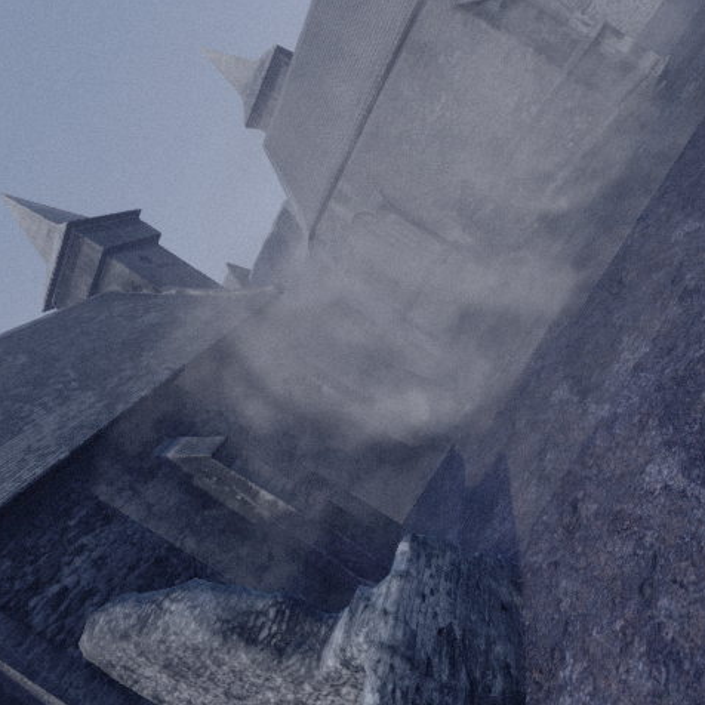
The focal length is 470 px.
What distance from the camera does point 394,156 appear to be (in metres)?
17.8

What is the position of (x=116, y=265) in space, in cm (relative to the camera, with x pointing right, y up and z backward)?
(-959, 353, -1888)

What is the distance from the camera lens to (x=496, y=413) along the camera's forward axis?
35.2 feet

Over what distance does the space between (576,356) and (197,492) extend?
26.3 ft

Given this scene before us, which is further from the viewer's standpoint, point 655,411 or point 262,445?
point 262,445

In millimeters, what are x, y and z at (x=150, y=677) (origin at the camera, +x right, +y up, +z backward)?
(-2814, -4501, -6646)

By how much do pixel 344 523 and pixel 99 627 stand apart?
182 inches

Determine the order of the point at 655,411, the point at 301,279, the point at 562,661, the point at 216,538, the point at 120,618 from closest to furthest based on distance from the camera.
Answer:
the point at 562,661 → the point at 655,411 → the point at 120,618 → the point at 216,538 → the point at 301,279

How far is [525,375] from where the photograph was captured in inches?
414

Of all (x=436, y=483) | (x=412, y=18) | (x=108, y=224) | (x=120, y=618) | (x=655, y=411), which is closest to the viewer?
(x=655, y=411)

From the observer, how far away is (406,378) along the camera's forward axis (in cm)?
1784

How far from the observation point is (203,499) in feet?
32.8

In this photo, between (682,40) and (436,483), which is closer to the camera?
(436,483)

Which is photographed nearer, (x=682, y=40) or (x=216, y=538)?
(x=216, y=538)

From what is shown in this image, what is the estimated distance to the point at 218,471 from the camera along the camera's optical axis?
386 inches

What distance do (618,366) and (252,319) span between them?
11.6m

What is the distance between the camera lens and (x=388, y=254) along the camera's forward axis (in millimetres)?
20098

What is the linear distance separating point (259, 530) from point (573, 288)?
879 centimetres

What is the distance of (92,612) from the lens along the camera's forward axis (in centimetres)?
749

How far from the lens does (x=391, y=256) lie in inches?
792

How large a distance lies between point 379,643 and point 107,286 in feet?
61.8

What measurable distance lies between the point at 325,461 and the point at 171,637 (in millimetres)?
6974

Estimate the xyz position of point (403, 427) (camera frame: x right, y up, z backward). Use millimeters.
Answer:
(1431, -2104, -13550)
